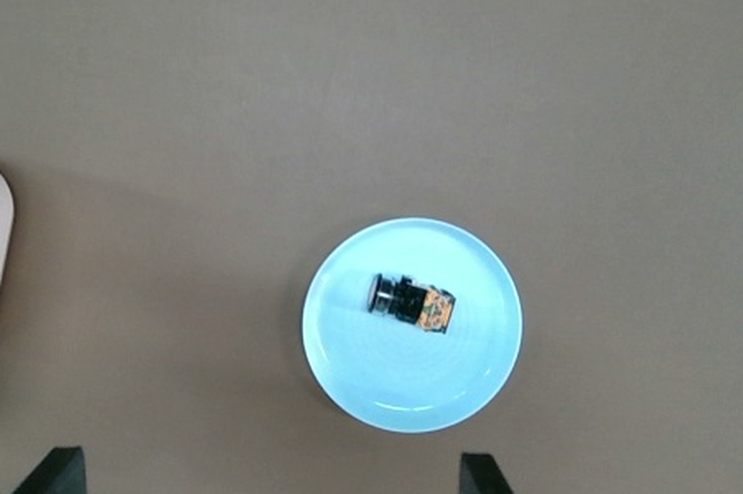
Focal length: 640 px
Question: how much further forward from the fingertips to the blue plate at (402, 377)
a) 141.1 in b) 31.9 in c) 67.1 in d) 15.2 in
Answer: d

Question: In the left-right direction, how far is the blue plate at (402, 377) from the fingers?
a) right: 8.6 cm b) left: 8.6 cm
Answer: a

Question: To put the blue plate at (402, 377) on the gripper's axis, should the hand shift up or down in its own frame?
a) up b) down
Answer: b

